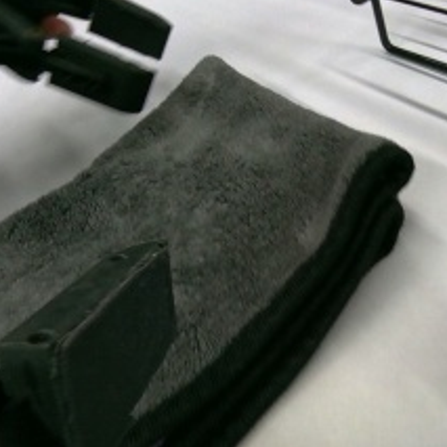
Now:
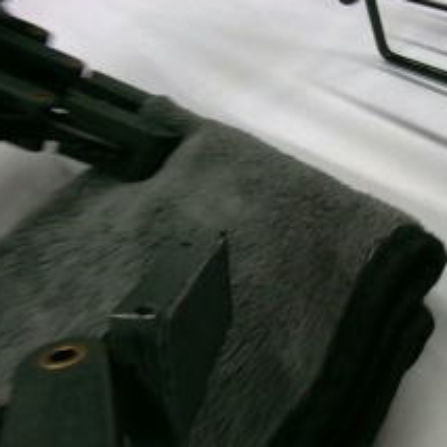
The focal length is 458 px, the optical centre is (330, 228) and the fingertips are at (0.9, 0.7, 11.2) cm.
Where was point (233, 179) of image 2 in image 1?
[268, 127]
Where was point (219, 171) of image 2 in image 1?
[257, 121]
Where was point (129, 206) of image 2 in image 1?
[186, 145]
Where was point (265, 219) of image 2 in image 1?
[291, 152]
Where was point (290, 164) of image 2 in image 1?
[310, 115]
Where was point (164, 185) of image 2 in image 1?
[213, 131]
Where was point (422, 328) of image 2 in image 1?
[394, 215]
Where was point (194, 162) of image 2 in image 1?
[237, 113]
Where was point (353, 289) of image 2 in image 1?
[349, 186]
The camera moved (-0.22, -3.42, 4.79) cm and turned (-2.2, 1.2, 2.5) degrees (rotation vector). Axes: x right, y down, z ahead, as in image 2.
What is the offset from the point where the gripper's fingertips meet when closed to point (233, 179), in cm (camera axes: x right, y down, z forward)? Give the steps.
Match in image 1: (268, 127)
Lens distortion: small
With the camera's turn undone = (268, 127) rotated by (2.2, -1.2, -2.5) degrees = (253, 111)
Parallax in y = 111 - 179 = -68 px
Pixels from centre = 111 - 228 = -117 px
Depth = (focal length * move down - pixels from centre * move ahead) / parallax = (458 * (-3.42) - (-117) * 4.79) / (-68) = (-1566.36 - (-560.43)) / (-68) = -1005.93 / (-68) = 14.8 cm
Right of the camera = (x - centre x) * depth / focal length = (233 - 330) * 14.8 / 458 = -3.1 cm
Down from the camera = (y - centre y) * depth / focal length = (179 - 228) * 14.8 / 458 = -1.6 cm
From the fingertips = (right, down, depth) - fingertips = (-3.1, -1.6, 14.8) - (0.9, 0.7, 11.2) = (-4.0, -2.3, 3.6) cm
Would the fingertips close on that exact spot? no
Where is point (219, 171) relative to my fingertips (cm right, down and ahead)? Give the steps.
Match in image 1: (257, 121)
Lens distortion: small
With the camera's turn undone = (257, 121) rotated by (2.2, -1.2, -2.5) degrees = (241, 105)
Parallax in y = 105 - 171 = -66 px
Pixels from centre = 105 - 228 = -123 px
Depth = (focal length * move down - pixels from centre * move ahead) / parallax = (458 * (-3.42) - (-123) * 4.79) / (-66) = (-1566.36 - (-589.17)) / (-66) = -977.19 / (-66) = 14.8 cm
Right of the camera = (x - centre x) * depth / focal length = (219 - 330) * 14.8 / 458 = -3.6 cm
Down from the camera = (y - centre y) * depth / focal length = (171 - 228) * 14.8 / 458 = -1.8 cm
From the fingertips = (right, down, depth) - fingertips = (-3.6, -1.8, 14.8) - (0.9, 0.7, 11.2) = (-4.5, -2.5, 3.6) cm
Would the fingertips close on that exact spot? no
